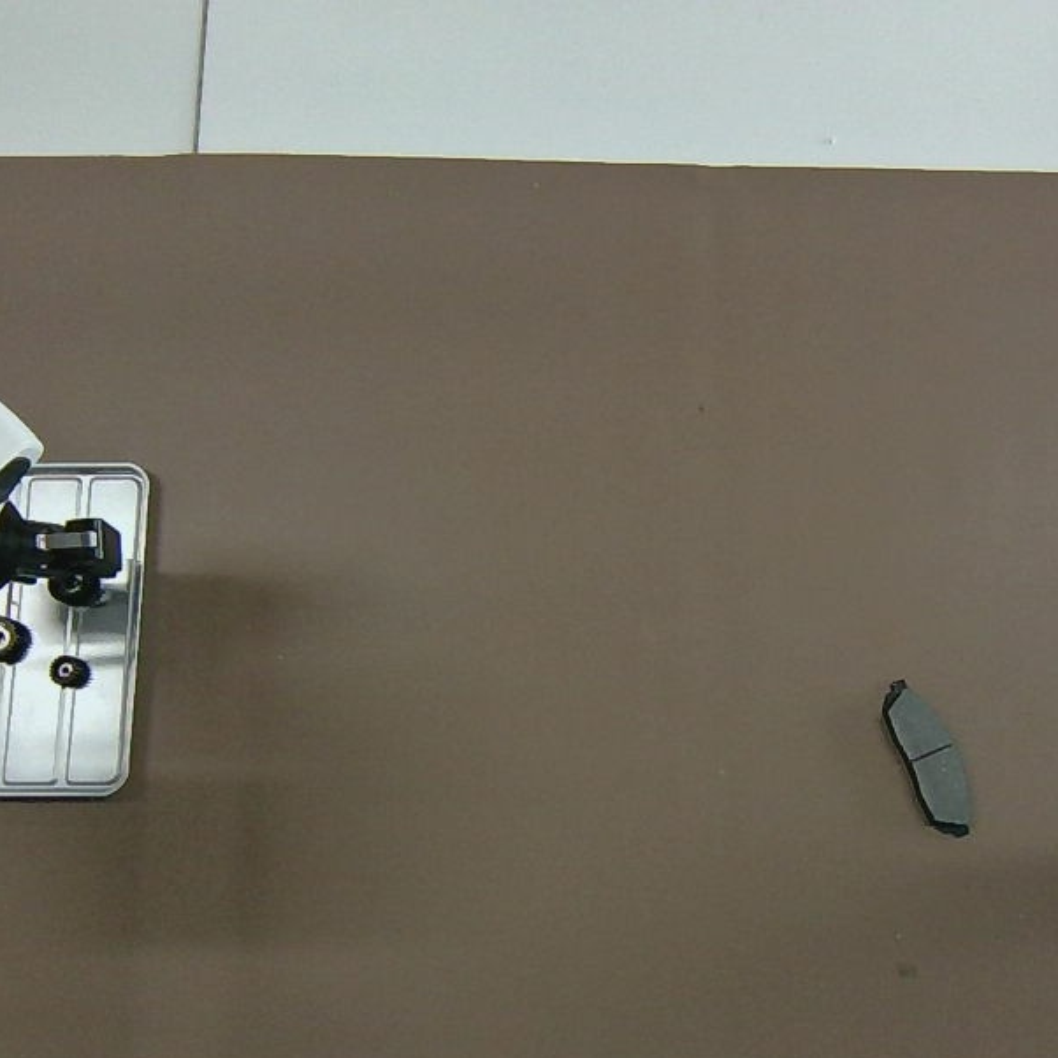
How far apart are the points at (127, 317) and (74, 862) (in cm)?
40.4
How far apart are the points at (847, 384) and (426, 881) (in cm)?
47.7
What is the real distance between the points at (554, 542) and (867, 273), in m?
0.317
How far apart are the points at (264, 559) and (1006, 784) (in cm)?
56.5
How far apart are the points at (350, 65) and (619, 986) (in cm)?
73.2
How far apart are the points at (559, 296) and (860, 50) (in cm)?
31.2
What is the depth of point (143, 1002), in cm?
82.7
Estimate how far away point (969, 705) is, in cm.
87.9
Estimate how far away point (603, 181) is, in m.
0.930
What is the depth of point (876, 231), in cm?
92.7
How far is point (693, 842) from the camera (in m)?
0.860
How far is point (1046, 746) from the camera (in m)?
0.870
